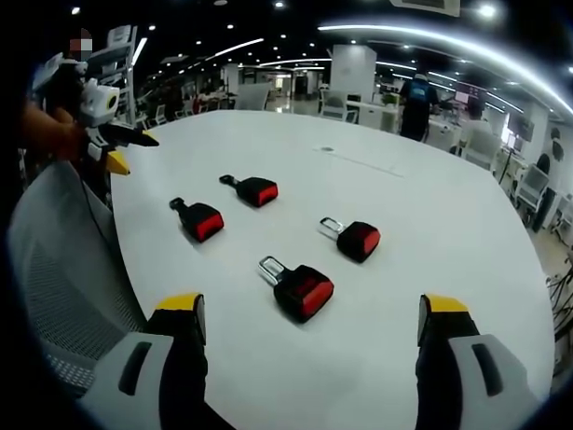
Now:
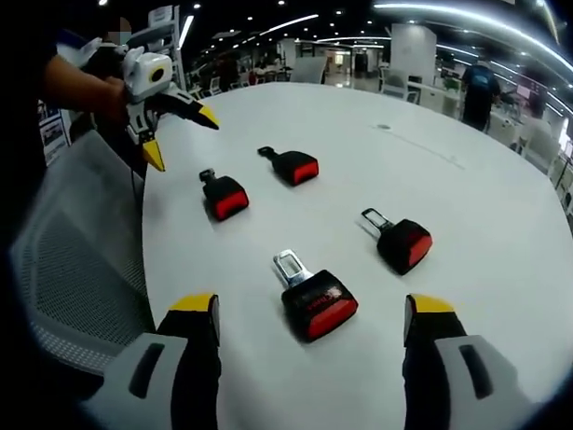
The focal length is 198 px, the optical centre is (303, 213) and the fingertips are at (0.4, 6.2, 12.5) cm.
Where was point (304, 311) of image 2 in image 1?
[295, 297]
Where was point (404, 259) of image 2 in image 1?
[361, 251]
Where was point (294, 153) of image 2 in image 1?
[255, 179]
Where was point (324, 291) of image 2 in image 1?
[307, 280]
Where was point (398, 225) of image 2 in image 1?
[350, 226]
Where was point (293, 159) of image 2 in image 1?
[255, 184]
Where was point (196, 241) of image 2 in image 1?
[182, 260]
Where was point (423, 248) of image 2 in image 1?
[374, 240]
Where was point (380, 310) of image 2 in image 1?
[350, 290]
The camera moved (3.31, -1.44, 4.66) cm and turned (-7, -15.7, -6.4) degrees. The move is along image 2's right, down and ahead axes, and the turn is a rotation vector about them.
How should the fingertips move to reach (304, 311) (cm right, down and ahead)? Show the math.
Match in image 1: (295, 297)
Lens distortion: too large to triangulate
Depth: about 13.1 cm
Right of the camera: about 0.1 cm
Down from the camera: about 7.2 cm
Offset = (right, down, depth) - fingertips = (0.1, 7.2, 13.1) - (0.4, 6.2, 12.5) = (-0.3, 1.0, 0.6) cm
If I closed now, would that point be between the fingertips? maybe
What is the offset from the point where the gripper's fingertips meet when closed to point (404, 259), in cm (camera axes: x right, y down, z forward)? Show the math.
Match in image 1: (361, 251)
Lens distortion: too large to triangulate
Depth: about 16.6 cm
Right of the camera: about 9.6 cm
Down from the camera: about 4.4 cm
Offset = (right, down, depth) - fingertips = (9.6, 4.4, 16.6) - (0.4, 6.2, 12.5) = (9.2, -1.8, 4.1) cm
If I closed now, would that point be between the fingertips? no
